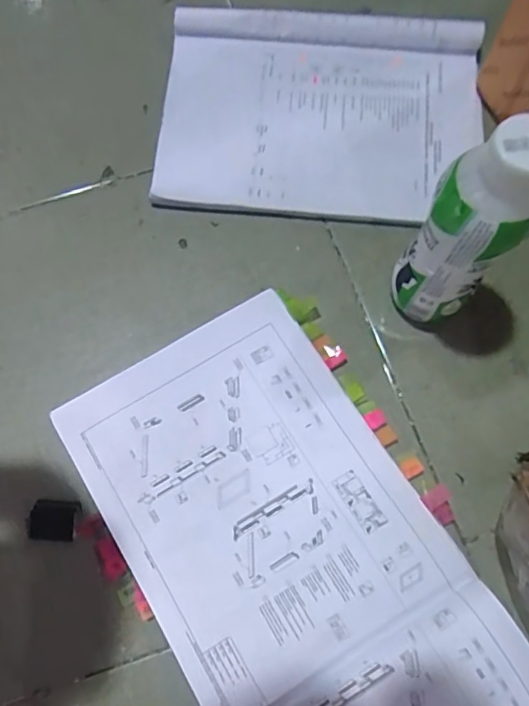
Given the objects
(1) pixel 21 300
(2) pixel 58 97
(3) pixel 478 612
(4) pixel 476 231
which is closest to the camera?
(4) pixel 476 231

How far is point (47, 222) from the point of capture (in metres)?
0.514

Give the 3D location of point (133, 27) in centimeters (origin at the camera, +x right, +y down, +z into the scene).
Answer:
(-13.5, -33.4, 58.8)

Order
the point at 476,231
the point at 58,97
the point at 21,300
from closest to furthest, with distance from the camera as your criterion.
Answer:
the point at 476,231 → the point at 21,300 → the point at 58,97

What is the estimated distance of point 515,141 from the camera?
312mm

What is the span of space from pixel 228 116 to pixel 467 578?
1.465ft

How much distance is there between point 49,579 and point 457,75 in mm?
574

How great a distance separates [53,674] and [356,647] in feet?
0.737

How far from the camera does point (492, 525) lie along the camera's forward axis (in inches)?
16.98

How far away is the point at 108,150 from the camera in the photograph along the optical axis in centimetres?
52.7

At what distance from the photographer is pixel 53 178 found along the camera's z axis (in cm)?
52.6

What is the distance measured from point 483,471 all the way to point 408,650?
15.0 cm

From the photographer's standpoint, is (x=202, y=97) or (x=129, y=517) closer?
(x=129, y=517)

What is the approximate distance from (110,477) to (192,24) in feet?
1.413

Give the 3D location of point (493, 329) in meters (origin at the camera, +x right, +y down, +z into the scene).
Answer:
(0.192, -0.019, 0.480)

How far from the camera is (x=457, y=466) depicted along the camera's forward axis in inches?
17.56

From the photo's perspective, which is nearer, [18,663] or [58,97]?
[18,663]

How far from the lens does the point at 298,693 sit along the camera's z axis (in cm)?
37.4

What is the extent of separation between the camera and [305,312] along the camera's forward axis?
1.559ft

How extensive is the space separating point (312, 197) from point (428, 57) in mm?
181

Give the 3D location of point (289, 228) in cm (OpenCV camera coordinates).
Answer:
(2.2, -11.2, 51.3)

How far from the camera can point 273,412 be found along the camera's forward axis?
446 millimetres

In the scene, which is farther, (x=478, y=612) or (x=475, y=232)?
(x=478, y=612)
